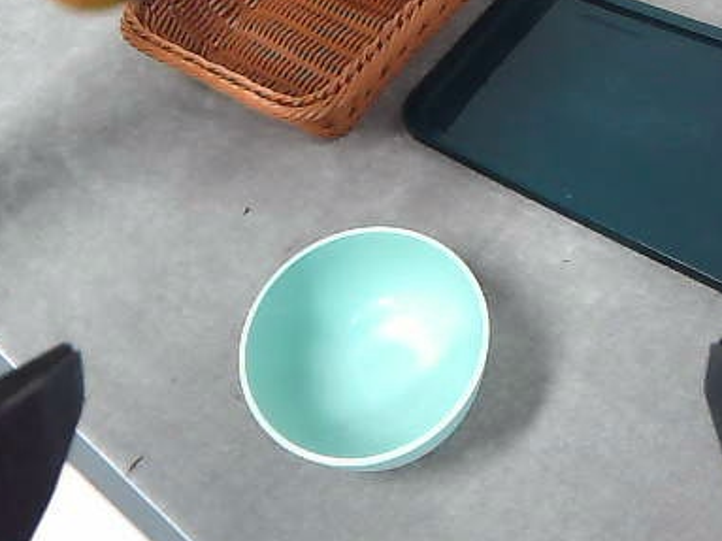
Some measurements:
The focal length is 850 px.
Query: Which of the dark tray @ 664,140 and the bowl @ 362,347 is closer to the fingertips?
Result: bowl
